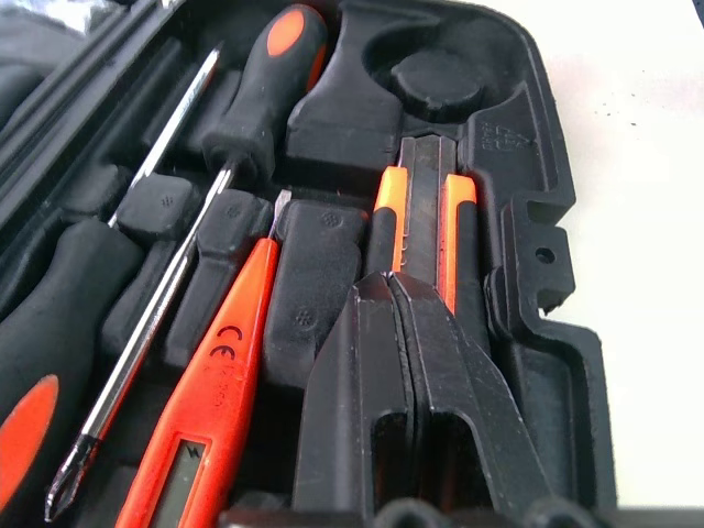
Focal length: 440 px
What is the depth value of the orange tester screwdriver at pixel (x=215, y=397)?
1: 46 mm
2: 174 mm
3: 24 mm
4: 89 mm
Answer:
4
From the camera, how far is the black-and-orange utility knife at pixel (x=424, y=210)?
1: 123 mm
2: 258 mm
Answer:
1
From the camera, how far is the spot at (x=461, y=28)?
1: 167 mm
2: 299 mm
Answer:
1
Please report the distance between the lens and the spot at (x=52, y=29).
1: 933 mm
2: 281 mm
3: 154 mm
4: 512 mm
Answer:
3
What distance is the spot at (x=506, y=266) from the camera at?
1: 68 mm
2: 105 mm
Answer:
2
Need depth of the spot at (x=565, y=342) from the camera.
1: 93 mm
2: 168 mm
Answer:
1
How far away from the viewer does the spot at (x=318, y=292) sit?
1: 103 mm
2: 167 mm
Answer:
1
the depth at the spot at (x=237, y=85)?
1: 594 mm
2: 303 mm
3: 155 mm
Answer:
3
